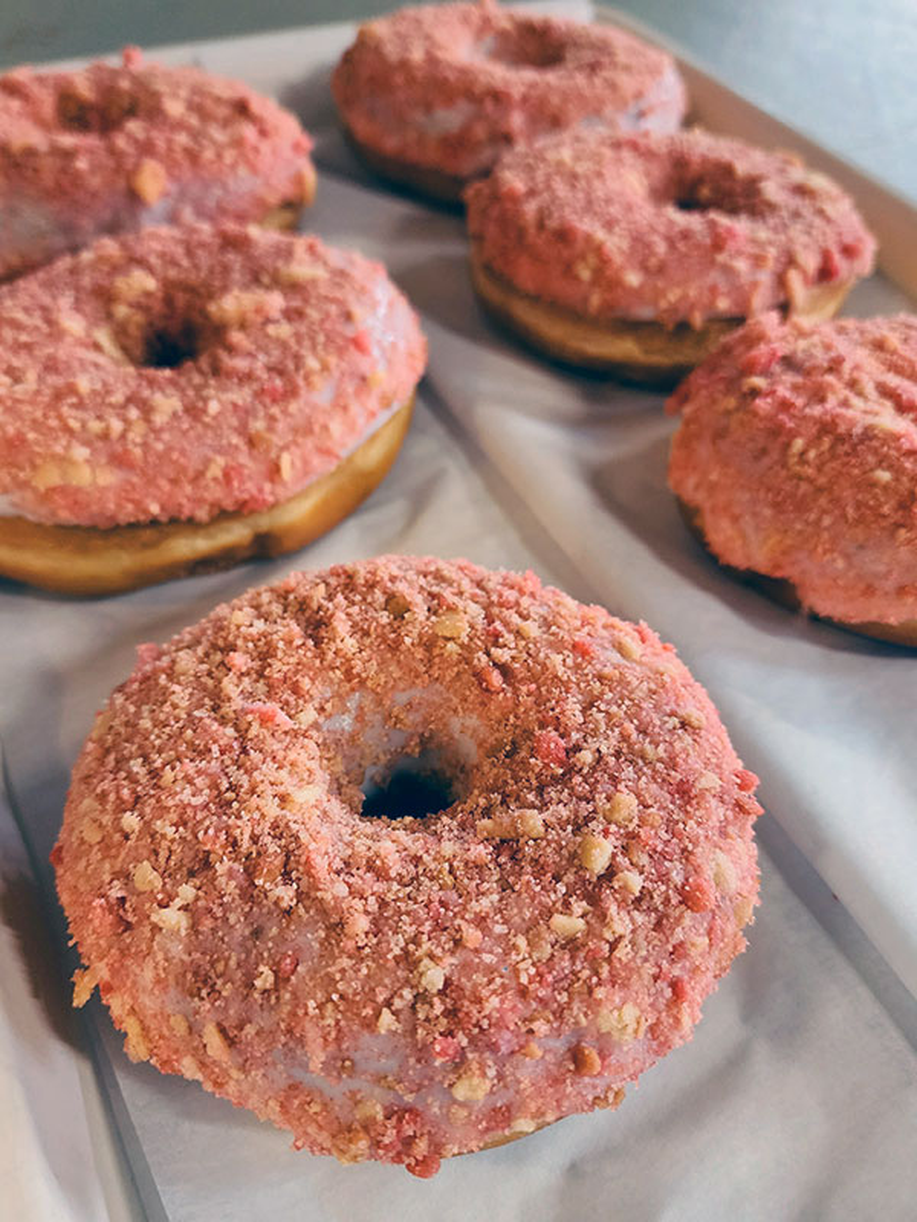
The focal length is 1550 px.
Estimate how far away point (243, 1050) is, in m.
0.197
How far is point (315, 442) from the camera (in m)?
0.265
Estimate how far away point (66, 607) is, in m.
0.271
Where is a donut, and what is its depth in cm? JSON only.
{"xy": [408, 856], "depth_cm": 20.8}
